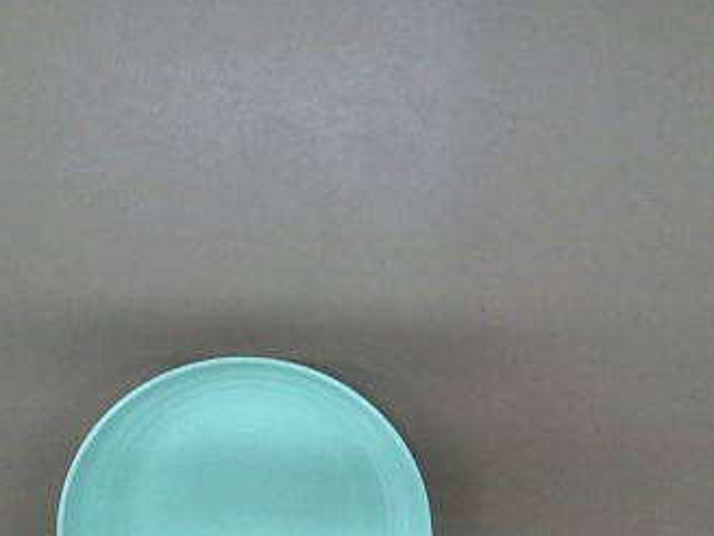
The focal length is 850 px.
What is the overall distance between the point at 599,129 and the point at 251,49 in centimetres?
18.9

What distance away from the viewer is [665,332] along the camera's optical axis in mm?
469

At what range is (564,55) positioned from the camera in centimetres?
45.4

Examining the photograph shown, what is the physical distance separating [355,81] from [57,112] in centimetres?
15.8

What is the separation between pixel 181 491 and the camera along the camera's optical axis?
1.495 ft

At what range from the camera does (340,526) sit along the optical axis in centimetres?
46.1

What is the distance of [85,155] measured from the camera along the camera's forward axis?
0.442 metres

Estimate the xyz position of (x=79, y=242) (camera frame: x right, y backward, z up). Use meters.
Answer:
(-0.149, -0.445, 0.013)

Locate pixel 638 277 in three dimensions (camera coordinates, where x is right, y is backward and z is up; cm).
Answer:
(15.2, -46.6, -0.6)

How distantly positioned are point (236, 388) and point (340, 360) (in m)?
0.059

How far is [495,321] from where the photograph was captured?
46.3 centimetres

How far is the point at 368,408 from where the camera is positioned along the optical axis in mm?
433

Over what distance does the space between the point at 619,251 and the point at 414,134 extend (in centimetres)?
12.8

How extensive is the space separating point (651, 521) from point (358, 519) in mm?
166

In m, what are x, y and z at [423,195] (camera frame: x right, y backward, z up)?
(0.035, -0.455, 0.038)

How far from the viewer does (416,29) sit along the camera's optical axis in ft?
1.469

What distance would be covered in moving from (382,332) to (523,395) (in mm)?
86

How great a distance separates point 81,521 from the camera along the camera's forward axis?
43.9cm
